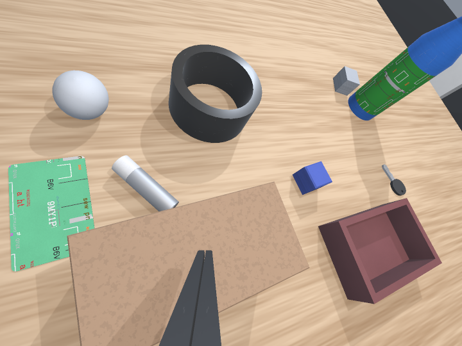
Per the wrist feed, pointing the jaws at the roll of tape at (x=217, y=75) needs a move up.
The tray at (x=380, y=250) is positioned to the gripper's right.
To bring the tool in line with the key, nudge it right.
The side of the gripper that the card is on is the left.
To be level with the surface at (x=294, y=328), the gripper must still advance 5 cm.
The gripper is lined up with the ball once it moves 11 cm to the left and 7 cm up.
